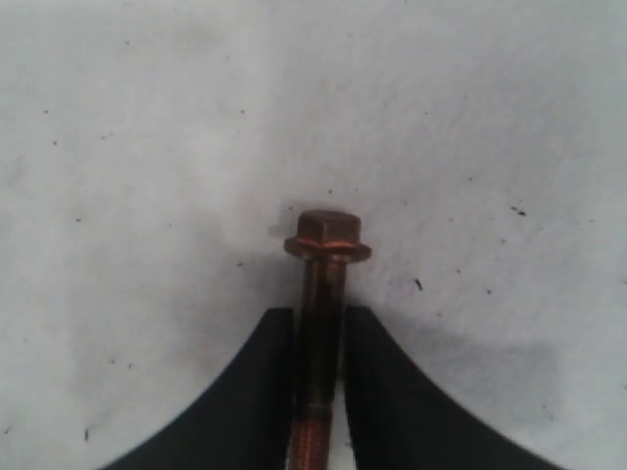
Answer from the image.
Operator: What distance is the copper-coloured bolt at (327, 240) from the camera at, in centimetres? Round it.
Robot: 10 cm
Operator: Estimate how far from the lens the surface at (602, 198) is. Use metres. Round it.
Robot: 0.12 m
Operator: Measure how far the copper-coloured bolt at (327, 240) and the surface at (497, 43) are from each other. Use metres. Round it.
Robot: 0.06 m
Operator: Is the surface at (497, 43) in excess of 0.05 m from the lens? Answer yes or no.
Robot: Yes
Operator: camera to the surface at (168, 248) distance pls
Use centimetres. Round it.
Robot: 12 cm
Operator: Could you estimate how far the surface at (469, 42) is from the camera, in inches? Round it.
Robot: 5 in
